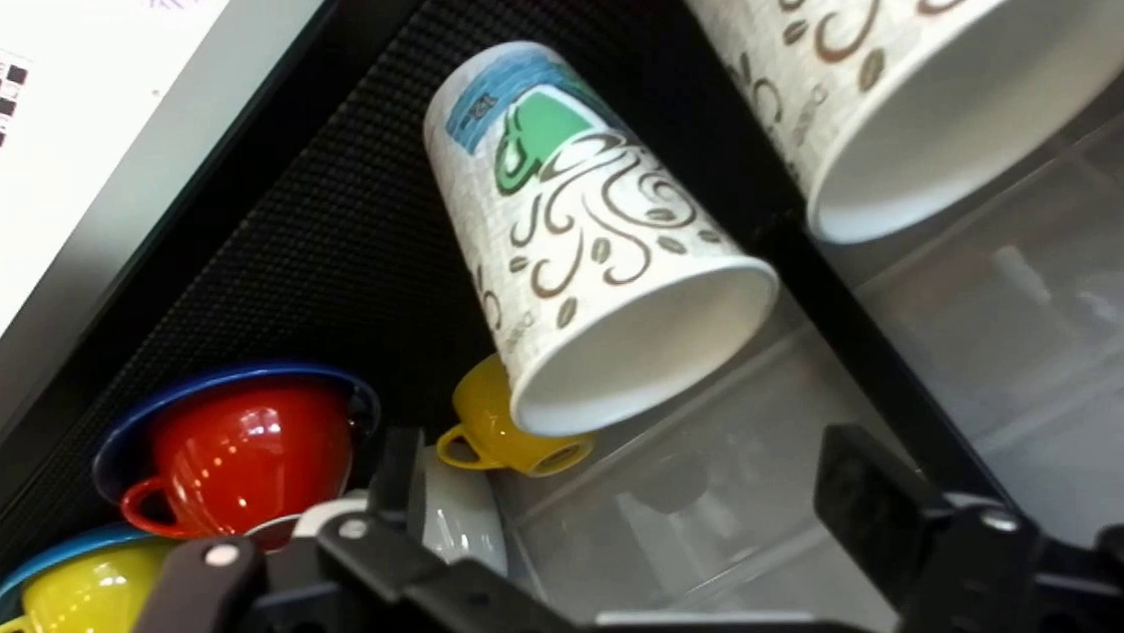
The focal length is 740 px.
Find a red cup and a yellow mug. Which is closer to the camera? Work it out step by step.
Red cup: at (253, 442), depth ~ 32.5 cm
Yellow mug: at (506, 447), depth ~ 43.4 cm
Depths: 32.5 < 43.4
Closer to the camera: red cup
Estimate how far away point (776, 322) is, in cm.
45.0
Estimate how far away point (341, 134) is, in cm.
24.5
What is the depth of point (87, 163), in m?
0.944
